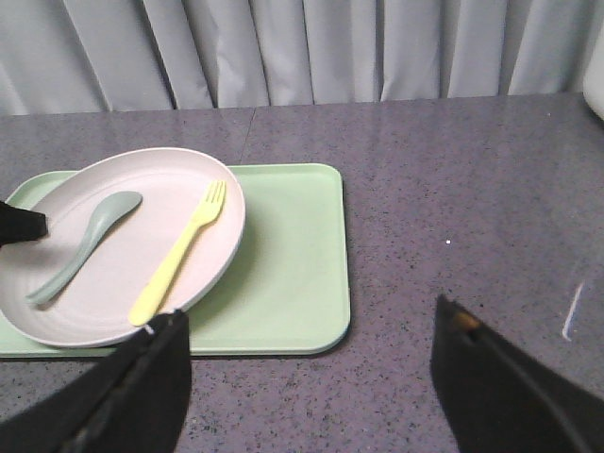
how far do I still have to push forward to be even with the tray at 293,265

Around 28.6 cm

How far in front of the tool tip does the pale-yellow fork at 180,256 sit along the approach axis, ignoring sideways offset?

Around 30.1 cm

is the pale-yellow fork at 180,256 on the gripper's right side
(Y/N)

N

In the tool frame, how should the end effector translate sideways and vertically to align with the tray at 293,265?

Left: 1.0 cm, down: 12.2 cm

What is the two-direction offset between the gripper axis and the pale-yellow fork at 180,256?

Left: 11.7 cm, down: 12.0 cm

